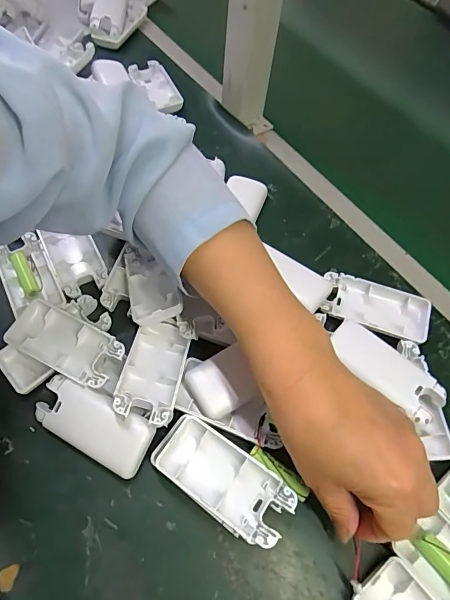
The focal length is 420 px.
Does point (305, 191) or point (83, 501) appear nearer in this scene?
point (83, 501)

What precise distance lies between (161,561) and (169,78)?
51.6cm

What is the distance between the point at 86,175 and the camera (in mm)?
262

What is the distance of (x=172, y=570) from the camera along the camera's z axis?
0.291 m

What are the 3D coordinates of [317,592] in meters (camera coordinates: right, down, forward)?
(0.061, 0.198, 0.292)

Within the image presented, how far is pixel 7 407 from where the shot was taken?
32.9 cm

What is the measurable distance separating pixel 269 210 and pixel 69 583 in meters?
0.373

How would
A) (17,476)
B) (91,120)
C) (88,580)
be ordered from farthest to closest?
(17,476), (88,580), (91,120)

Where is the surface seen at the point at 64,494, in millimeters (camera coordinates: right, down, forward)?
(-121, 145, 306)

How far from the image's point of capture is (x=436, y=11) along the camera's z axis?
695mm

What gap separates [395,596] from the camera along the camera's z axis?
291 mm

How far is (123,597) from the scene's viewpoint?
11.03 inches

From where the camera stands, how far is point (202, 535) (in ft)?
0.990

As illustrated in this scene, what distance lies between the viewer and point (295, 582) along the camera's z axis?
293mm

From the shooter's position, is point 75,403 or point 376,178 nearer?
point 75,403

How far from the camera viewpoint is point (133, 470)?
30.7cm

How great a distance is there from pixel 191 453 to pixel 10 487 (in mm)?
138

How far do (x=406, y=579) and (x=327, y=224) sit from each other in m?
0.305

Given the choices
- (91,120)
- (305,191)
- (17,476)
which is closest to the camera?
(91,120)

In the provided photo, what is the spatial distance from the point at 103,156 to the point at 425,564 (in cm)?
34.4

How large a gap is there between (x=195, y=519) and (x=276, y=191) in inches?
12.82

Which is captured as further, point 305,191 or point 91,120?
point 305,191

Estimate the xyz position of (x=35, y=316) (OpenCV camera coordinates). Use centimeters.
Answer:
(-16.3, 1.5, 34.8)
